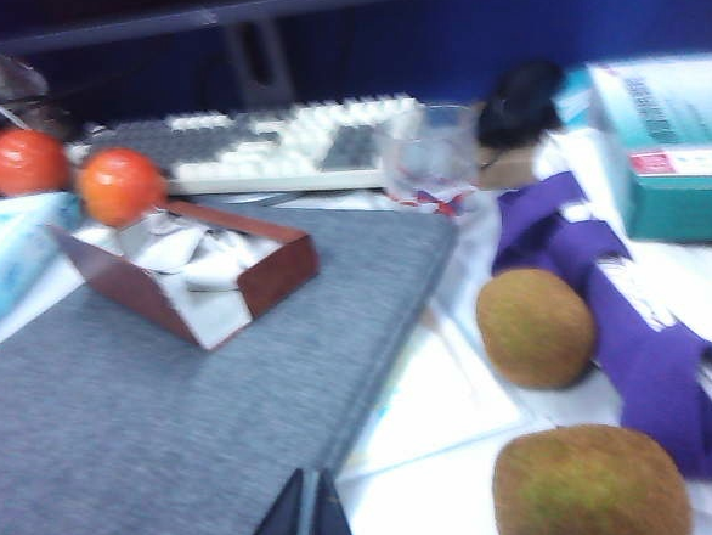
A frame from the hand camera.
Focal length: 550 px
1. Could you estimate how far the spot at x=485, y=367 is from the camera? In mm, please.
314 mm
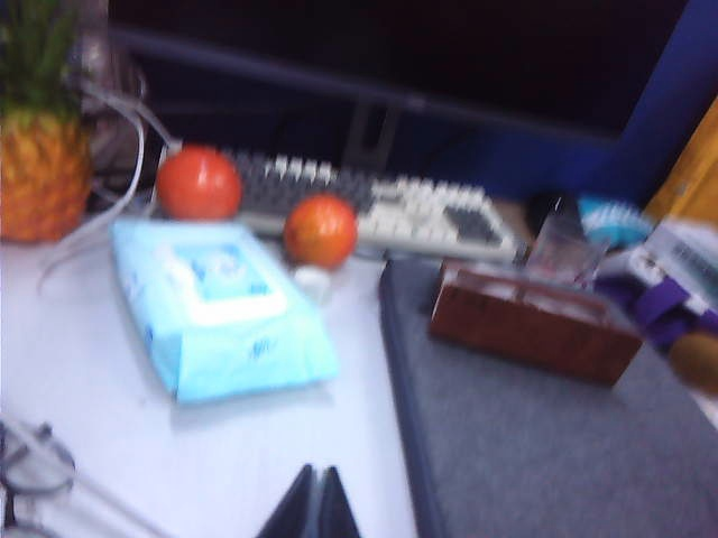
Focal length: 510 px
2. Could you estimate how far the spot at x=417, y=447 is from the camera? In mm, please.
338 mm
